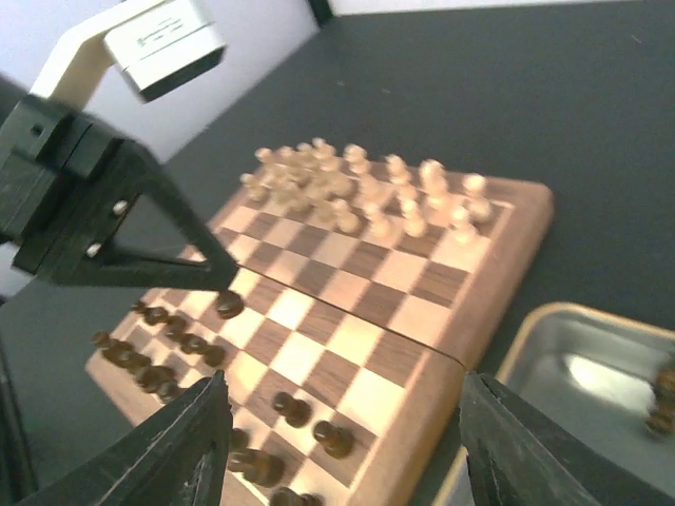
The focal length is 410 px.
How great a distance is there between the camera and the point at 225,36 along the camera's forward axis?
0.690m

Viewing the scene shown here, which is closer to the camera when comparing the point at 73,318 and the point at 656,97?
the point at 656,97

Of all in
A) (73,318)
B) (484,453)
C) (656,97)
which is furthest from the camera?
(73,318)

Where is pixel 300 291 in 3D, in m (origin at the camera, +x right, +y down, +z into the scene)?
(-0.025, 0.028, 0.312)

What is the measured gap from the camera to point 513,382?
0.205 m

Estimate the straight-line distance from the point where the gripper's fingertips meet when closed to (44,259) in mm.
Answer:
138

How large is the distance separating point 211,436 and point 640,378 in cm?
22.4

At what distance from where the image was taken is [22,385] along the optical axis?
1.357 feet

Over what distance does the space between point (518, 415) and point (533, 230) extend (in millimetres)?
229

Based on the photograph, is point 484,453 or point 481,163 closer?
point 484,453

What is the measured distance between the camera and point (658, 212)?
0.872 feet

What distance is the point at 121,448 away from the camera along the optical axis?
0.061 metres

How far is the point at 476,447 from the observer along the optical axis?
3.37 inches

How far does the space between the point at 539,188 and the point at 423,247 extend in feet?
0.293

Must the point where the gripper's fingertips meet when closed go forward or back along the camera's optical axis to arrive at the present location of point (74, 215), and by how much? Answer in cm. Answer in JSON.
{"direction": "forward", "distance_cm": 6.7}

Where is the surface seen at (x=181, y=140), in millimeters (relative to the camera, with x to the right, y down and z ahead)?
(-257, -193, 700)

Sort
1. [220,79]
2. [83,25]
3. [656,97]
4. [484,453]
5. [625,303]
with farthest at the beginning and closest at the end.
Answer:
[220,79]
[656,97]
[625,303]
[83,25]
[484,453]

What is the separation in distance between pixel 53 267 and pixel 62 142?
51 millimetres

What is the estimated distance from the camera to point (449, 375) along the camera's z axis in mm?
228

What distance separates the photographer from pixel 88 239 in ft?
0.548

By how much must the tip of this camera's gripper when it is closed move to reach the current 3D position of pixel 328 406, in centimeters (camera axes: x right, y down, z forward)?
(-0.6, 5.7, 14.9)

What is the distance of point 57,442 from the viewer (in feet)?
1.134

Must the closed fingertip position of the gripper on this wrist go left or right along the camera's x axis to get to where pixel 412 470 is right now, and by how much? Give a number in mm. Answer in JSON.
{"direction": "right", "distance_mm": 38}

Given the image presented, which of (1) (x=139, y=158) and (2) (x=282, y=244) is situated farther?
(2) (x=282, y=244)

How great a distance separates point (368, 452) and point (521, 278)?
0.150 meters

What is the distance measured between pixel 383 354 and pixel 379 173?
17.4 cm

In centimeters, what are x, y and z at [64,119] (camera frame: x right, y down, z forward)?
(-9.3, -4.7, 14.2)
